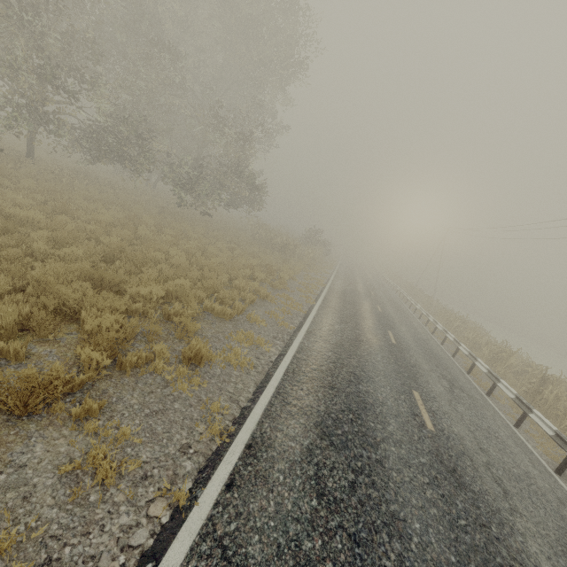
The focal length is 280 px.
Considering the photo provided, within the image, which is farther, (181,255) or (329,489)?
(181,255)

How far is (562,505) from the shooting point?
5.91 m

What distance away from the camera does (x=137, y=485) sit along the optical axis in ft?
10.5

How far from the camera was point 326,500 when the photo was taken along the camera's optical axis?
12.2 feet

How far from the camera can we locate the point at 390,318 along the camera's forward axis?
1691cm

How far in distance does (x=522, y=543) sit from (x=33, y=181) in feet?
61.4

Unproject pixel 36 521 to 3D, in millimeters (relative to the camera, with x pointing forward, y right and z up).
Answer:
(2570, -2237, -2157)

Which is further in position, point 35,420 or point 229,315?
point 229,315

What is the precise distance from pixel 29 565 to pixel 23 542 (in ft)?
0.74

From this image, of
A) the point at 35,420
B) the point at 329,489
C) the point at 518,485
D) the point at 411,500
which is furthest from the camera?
the point at 518,485

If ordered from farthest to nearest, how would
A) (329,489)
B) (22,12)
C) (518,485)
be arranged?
(22,12) → (518,485) → (329,489)

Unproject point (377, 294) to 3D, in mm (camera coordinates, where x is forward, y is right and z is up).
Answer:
(24875, 8279, -972)

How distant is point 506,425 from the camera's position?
8867 mm

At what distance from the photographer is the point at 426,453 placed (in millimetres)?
5531

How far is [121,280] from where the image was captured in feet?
24.7

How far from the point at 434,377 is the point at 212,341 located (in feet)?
26.3

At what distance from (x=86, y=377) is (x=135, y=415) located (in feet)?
2.88

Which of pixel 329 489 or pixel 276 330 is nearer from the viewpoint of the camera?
pixel 329 489

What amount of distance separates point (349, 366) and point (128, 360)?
18.5ft

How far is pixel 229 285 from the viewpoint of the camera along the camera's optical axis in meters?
11.1

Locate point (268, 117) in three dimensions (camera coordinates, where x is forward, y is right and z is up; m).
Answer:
(25.38, -1.31, 14.87)

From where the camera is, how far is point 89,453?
3242mm
